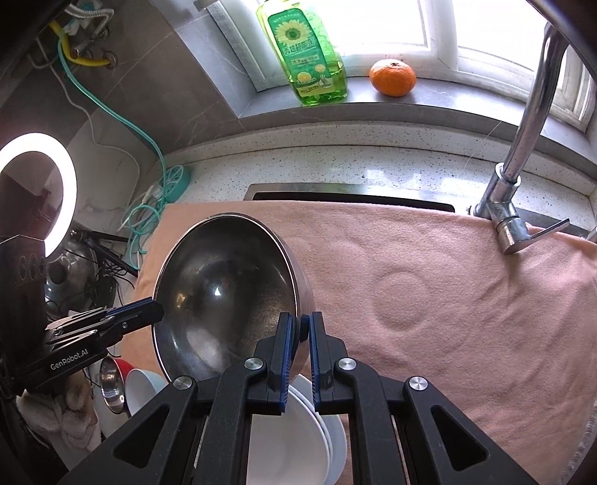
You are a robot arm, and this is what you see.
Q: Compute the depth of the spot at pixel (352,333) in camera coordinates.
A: Roughly 23.0 centimetres
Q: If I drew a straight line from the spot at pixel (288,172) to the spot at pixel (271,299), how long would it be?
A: Roughly 30.4 centimetres
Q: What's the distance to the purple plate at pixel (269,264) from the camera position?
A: I don't see any purple plate in this image.
